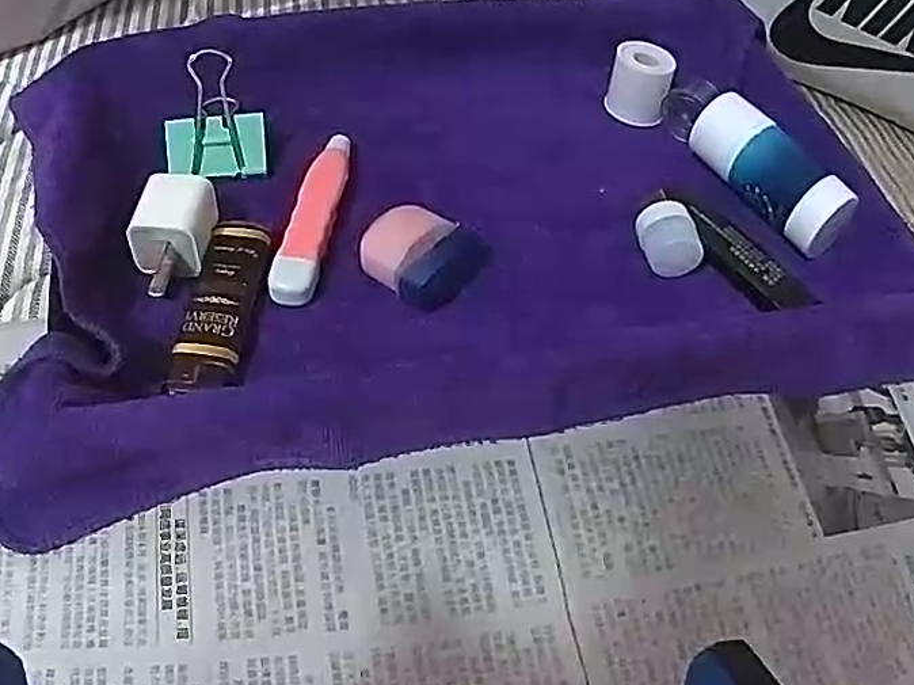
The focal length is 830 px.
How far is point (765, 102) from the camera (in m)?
0.35
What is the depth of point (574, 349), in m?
0.25
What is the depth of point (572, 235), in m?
0.32
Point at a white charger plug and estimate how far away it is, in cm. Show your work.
Position in the image: (171, 225)
Opposite edges: (150, 287), (188, 175)
Size in pixels = √((188 - 150)² + (287 - 175)²) = 118 px
Physical size ≈ 4.4 cm
Depth = focal length · physical size / size in pixels = 830 · 4.4 / 118 = 30.9 cm
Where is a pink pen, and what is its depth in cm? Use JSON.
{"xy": [311, 214], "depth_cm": 30.7}
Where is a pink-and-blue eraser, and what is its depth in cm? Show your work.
Position in the image: (421, 257)
Opposite edges: (373, 221), (463, 285)
Size in pixels = √((463 - 373)² + (285 - 221)²) = 110 px
Physical size ≈ 4.0 cm
Depth = focal length · physical size / size in pixels = 830 · 4.0 / 110 = 30.2 cm
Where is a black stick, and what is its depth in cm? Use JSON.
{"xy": [757, 266], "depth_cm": 29.9}
